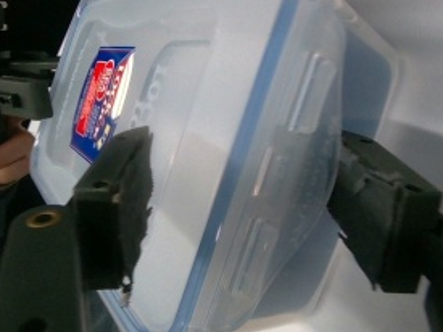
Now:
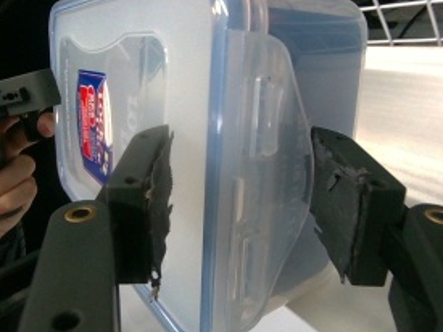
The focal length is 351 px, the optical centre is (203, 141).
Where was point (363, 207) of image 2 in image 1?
on the gripper
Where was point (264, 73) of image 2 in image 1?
moved
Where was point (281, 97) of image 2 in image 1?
moved
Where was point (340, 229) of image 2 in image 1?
on the gripper
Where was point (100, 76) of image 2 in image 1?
moved
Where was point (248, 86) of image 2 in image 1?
moved
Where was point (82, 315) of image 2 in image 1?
on the gripper
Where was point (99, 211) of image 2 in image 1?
on the gripper
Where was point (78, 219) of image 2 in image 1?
on the gripper
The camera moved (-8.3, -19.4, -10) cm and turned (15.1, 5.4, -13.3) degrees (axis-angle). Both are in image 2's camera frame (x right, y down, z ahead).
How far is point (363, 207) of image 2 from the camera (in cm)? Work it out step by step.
Same point in image 1: it moves with the camera, so can't triangulate
Depth ≈ 7.4 cm
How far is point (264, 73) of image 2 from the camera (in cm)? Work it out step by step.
Same point in image 1: it moved, so can't triangulate
Depth ≈ 8.8 cm
